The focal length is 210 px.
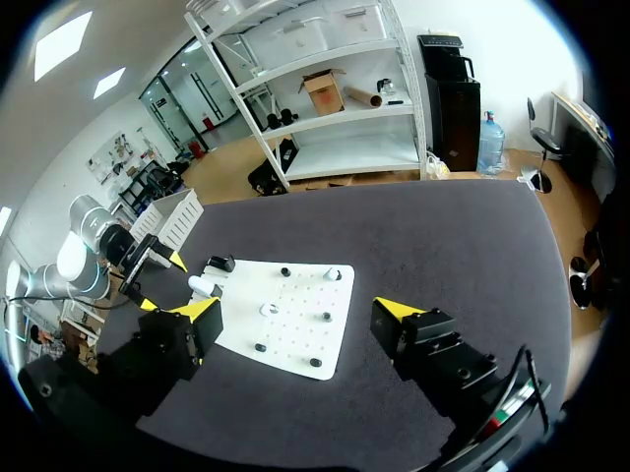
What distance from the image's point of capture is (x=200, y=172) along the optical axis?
3.255 m

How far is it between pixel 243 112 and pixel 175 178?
161.3 cm

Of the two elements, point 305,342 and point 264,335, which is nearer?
point 305,342

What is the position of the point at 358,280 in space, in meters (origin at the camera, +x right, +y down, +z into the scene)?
(0.077, 0.071, 0.273)

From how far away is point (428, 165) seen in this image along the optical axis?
3.893ft

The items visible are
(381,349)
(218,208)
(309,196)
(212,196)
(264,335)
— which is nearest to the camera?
(381,349)

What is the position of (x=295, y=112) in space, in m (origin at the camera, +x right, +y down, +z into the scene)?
(-0.057, -0.972, 1.541)

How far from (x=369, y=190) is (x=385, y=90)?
47.80 inches

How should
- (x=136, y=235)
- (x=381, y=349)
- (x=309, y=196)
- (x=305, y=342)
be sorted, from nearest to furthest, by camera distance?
(x=381, y=349), (x=305, y=342), (x=309, y=196), (x=136, y=235)

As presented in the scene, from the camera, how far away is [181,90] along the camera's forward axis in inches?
114.61

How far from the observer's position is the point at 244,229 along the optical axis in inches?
17.51

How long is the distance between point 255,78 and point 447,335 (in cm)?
148.0

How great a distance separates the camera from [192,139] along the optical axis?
146.79 inches

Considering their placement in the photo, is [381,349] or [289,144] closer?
[381,349]

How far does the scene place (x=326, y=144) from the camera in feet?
5.978

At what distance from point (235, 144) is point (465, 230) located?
12.813 feet

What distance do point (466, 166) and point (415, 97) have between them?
2.282 ft

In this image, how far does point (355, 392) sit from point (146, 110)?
5.191 metres

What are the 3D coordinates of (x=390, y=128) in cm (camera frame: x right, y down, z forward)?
(75.6, -87.3, 153.4)

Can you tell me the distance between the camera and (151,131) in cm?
321.6

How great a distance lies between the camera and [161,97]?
9.550 feet

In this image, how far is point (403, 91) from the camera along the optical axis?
112.9cm

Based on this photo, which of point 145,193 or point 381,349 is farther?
point 145,193
